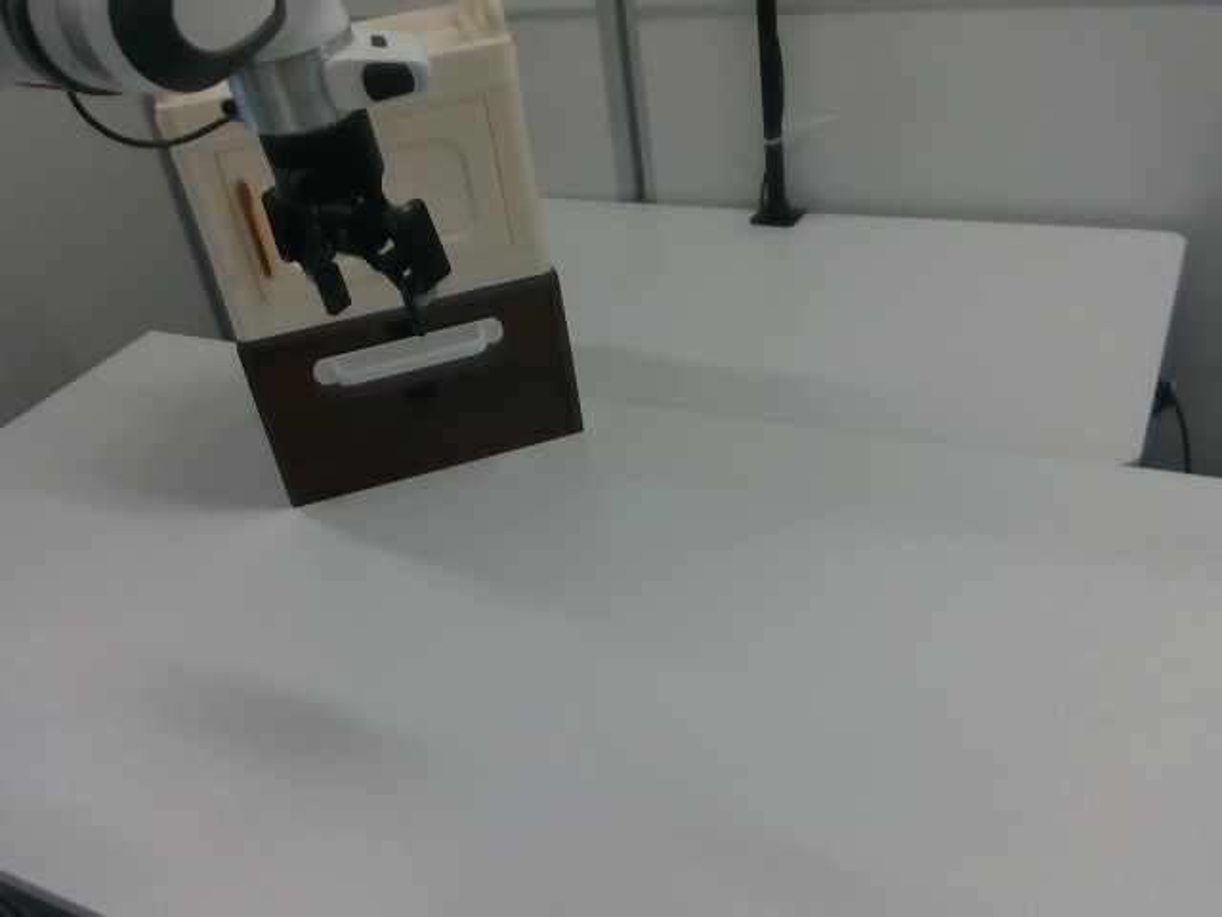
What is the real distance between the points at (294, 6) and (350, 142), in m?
0.094
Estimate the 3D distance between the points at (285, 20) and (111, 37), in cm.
11.5
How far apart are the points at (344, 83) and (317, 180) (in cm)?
6.9
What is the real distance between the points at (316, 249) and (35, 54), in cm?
22.9
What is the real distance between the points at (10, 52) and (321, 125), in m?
0.184
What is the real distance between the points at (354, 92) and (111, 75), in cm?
15.1
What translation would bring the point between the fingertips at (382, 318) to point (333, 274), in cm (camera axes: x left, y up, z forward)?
4.0, 3.5, 0.6
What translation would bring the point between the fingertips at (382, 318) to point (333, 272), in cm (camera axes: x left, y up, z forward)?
4.0, 3.6, 0.5
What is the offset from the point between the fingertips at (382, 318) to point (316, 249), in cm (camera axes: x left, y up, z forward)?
4.2, 4.6, -3.8
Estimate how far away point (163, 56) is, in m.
0.641
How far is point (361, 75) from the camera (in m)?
0.751
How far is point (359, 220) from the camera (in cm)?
81.6
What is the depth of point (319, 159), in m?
0.774
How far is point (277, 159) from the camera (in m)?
0.782
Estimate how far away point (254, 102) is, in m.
0.747
